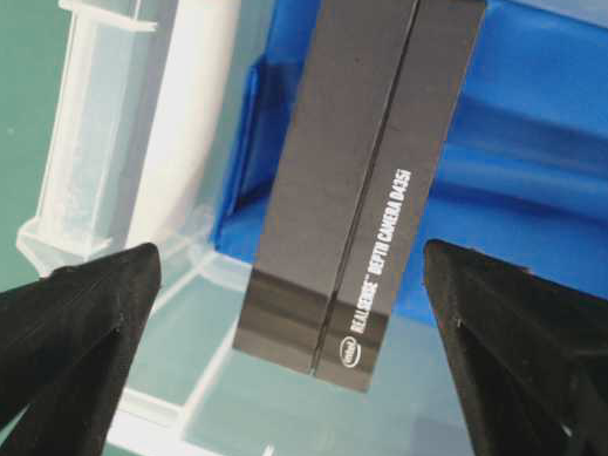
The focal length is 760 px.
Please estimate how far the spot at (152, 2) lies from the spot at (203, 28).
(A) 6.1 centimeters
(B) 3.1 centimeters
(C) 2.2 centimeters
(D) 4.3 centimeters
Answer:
D
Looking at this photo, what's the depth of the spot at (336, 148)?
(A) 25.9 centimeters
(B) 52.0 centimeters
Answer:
A
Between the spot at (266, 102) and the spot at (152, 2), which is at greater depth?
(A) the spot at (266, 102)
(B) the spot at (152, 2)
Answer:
A
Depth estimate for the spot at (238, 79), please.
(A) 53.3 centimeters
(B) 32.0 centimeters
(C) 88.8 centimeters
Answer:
B
